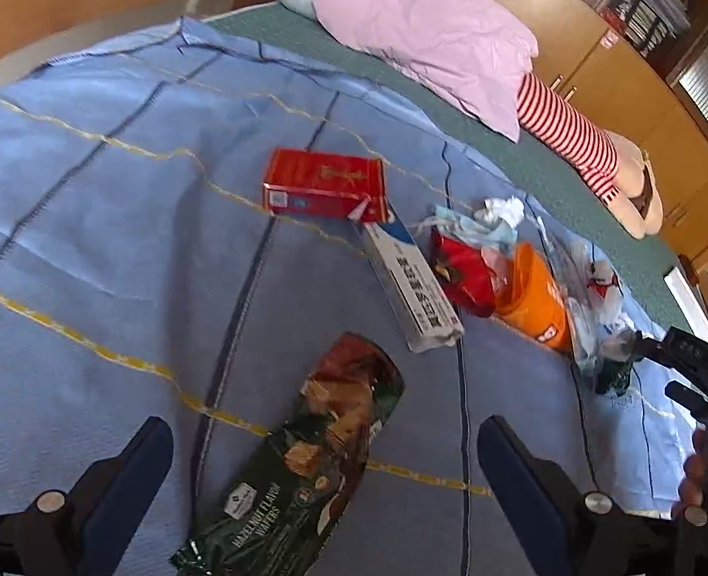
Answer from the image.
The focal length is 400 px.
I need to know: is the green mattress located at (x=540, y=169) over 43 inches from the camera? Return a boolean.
false
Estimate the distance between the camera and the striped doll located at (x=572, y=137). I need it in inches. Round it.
The depth is 35 inches.
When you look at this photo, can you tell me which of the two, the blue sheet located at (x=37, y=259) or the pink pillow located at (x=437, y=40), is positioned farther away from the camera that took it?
I think the pink pillow.
